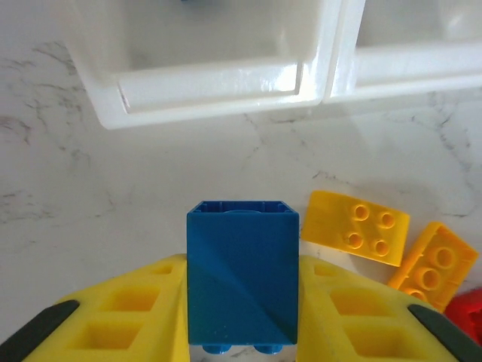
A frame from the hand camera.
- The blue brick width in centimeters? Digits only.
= 3.1
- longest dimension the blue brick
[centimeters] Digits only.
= 5.0
